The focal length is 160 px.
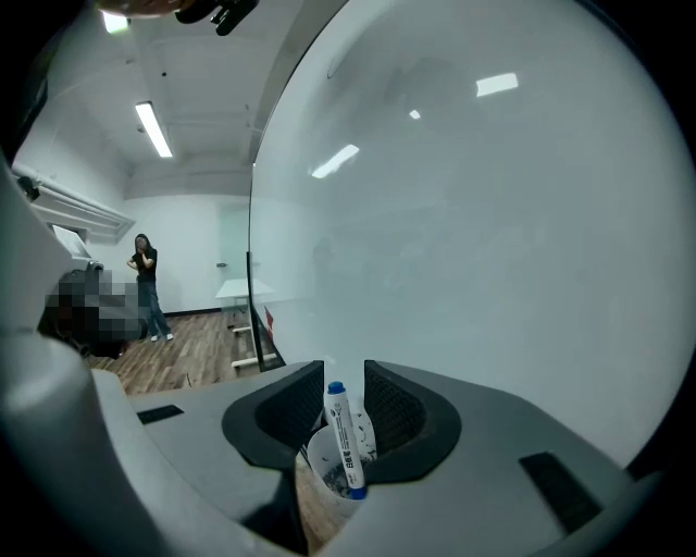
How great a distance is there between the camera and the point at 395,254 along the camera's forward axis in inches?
3.90

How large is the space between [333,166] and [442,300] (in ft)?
0.517

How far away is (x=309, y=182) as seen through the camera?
195 millimetres

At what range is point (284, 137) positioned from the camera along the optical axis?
30.3 cm

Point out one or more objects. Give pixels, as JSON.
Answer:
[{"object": "small pale cup", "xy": [318, 467]}]

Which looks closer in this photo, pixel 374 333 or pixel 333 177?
pixel 374 333

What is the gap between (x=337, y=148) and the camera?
0.461 feet

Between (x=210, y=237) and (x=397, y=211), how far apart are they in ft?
12.474

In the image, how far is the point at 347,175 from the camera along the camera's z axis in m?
0.132

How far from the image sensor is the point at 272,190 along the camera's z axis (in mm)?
374

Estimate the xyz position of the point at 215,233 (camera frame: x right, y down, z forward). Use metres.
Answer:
(-2.600, -0.913, 2.679)

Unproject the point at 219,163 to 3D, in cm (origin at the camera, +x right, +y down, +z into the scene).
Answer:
(-262.7, -237.2, 243.3)

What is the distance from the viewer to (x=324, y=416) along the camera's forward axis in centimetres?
19.3

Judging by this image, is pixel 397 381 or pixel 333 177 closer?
pixel 397 381

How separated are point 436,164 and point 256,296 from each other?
0.812m

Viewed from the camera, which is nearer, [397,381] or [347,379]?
[397,381]

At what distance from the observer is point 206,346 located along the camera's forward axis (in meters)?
1.646

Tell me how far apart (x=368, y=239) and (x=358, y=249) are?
0.041ft
